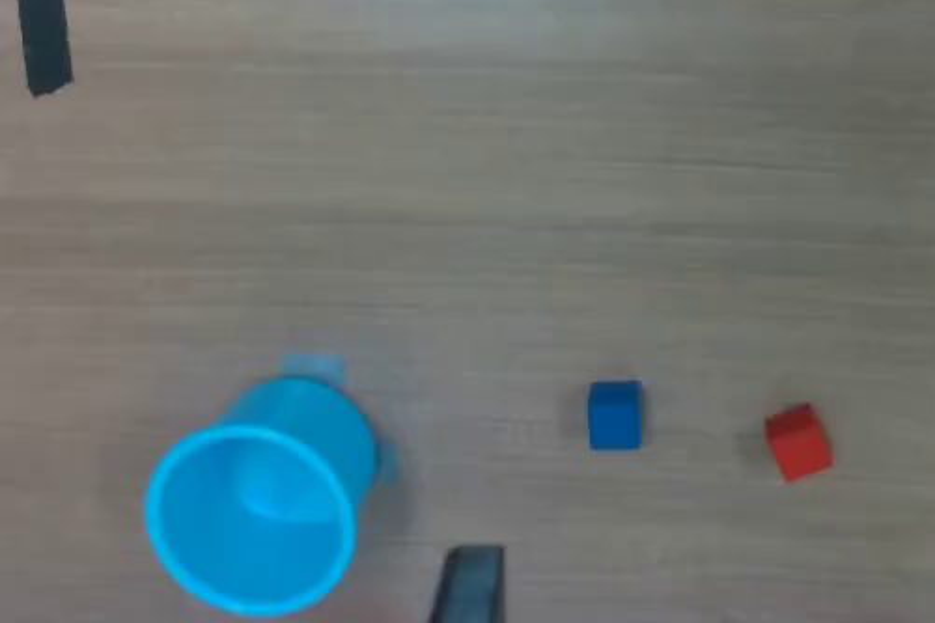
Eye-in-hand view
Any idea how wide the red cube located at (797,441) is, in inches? 1.2 in
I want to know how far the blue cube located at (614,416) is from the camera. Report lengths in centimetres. 56.3 cm
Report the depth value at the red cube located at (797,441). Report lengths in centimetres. 56.2 cm
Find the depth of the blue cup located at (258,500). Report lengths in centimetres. 61.1 cm
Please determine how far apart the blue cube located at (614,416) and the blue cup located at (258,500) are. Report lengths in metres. 0.202 m
